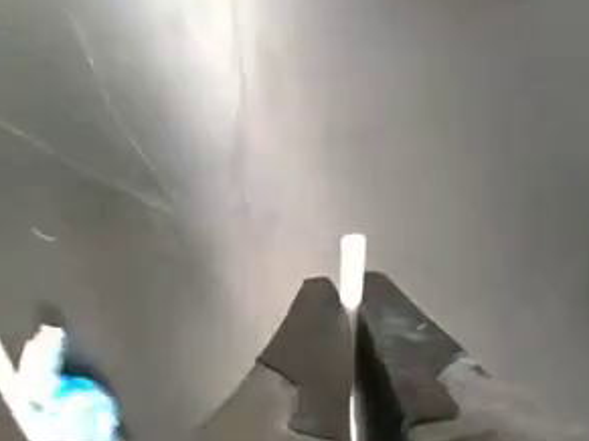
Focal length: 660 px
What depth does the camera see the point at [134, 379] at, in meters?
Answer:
It's about 0.204 m away.
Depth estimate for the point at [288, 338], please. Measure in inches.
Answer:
I'd say 3.2 in.
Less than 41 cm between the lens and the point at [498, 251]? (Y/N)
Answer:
Y
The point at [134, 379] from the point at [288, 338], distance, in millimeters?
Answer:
Estimated: 136 mm.
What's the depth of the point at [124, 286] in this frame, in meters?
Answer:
Depth: 0.198 m.
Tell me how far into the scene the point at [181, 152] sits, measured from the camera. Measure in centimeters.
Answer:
Approximately 19.6 cm.
